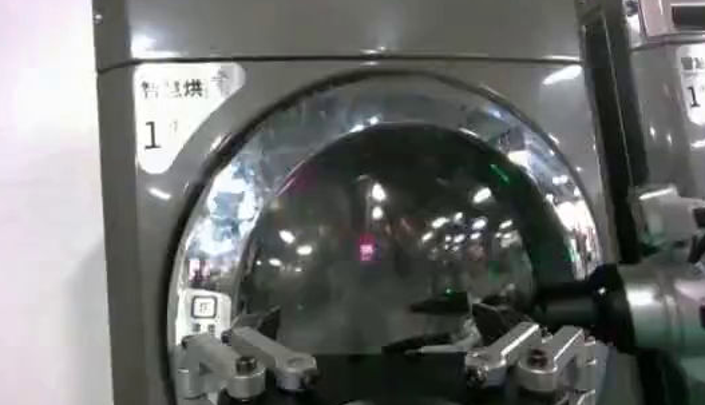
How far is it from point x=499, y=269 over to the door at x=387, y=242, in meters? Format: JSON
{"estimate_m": 0.162}

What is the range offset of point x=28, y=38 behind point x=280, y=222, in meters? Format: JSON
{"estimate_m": 0.770}

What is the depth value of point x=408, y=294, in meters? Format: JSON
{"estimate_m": 0.581}

